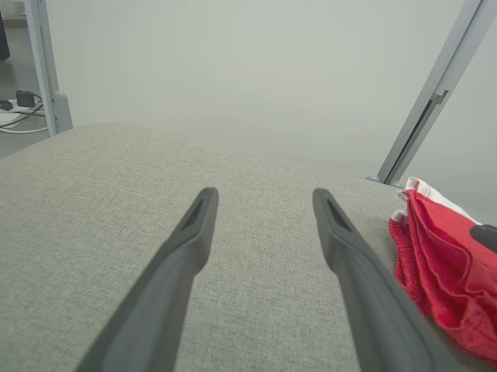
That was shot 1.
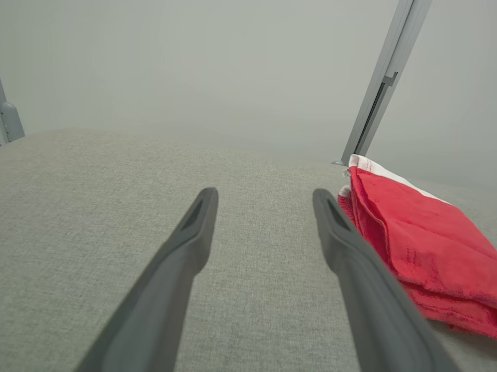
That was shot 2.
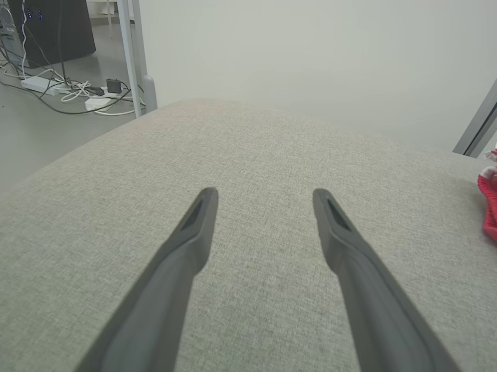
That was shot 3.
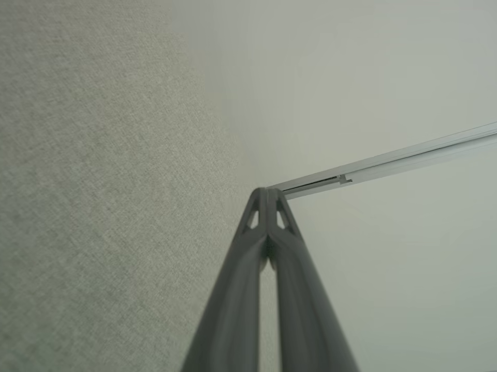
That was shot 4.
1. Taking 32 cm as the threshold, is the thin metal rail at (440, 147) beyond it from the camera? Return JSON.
{"value": true}
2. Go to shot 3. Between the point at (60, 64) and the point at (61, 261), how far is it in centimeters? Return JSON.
{"value_cm": 192.7}
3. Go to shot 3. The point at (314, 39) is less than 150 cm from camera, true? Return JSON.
{"value": true}
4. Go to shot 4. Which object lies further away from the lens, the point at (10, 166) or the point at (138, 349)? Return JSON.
{"value": "point at (138, 349)"}
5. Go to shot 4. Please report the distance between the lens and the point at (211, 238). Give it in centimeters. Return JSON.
{"value_cm": 25.7}
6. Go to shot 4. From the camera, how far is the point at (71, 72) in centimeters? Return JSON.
{"value_cm": 17.5}
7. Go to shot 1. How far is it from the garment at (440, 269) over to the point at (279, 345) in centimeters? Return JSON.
{"value_cm": 14.2}
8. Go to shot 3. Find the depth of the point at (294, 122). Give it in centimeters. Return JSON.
{"value_cm": 40.9}
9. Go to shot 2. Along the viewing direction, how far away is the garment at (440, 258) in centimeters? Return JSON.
{"value_cm": 17.7}
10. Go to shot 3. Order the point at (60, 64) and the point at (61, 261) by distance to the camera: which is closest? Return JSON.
{"value": "point at (61, 261)"}
